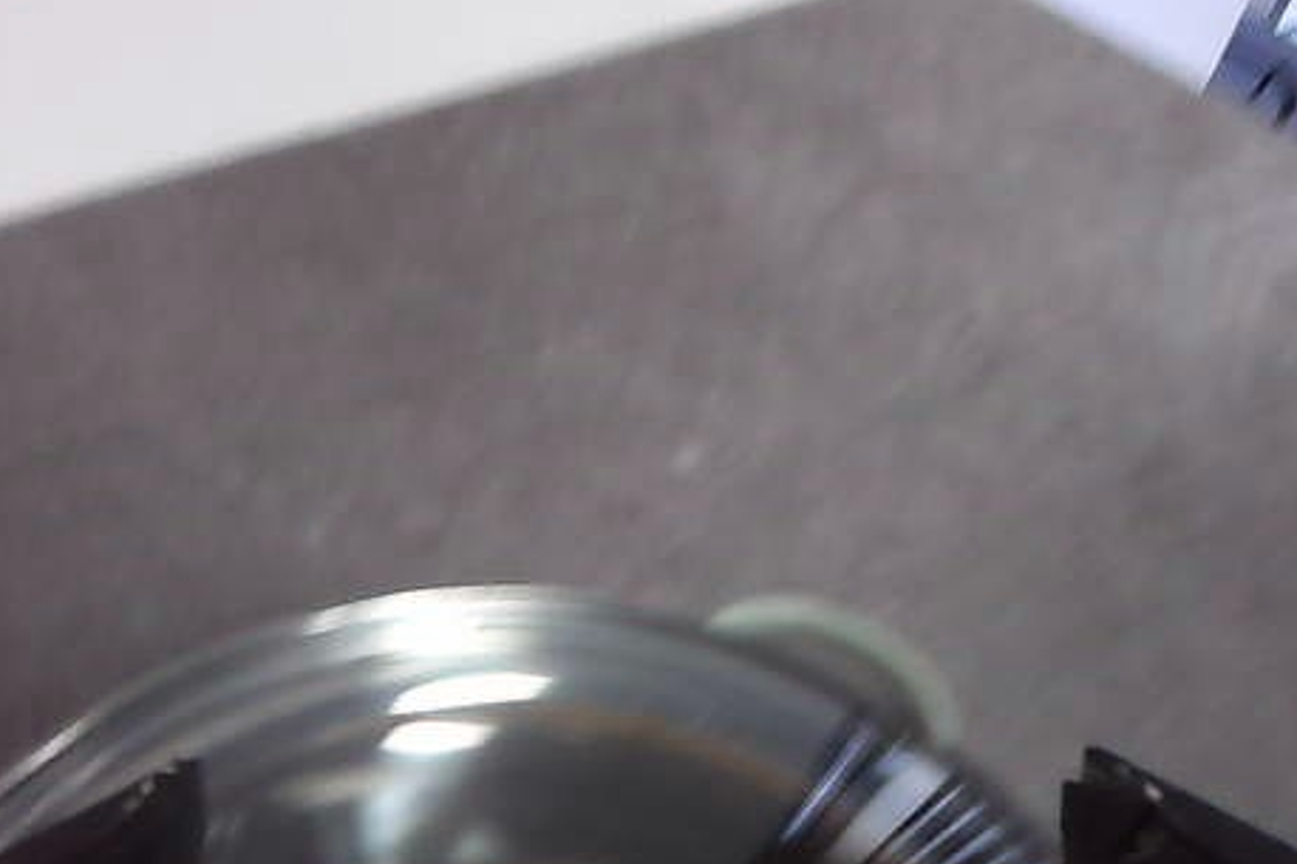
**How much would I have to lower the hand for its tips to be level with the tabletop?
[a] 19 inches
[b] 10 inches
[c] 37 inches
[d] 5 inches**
b

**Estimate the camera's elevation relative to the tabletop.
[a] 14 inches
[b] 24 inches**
a

